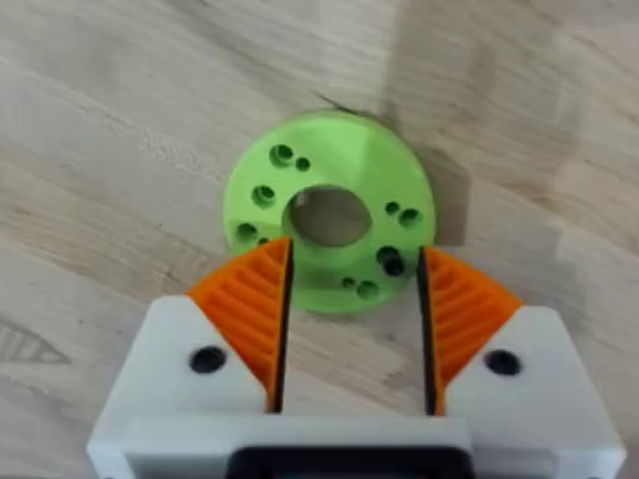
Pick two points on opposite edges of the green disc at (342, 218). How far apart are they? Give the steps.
Physical size ≈ 8.5 cm
Edges: (257, 141), (409, 279)
Size in pixels = √((409 − 257)² + (279 − 141)²) = 205 px
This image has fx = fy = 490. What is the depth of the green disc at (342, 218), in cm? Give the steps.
Depth = focal length × physical size / size in pixels = 490 × 8.5 / 205 = 20.3 cm
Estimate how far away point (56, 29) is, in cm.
20.0
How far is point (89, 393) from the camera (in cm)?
28.4
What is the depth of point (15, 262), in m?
0.25
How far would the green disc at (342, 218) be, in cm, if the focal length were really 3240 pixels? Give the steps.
Depth = focal length × physical size / size in pixels = 3240 × 8.5 / 205 = 134.3 cm
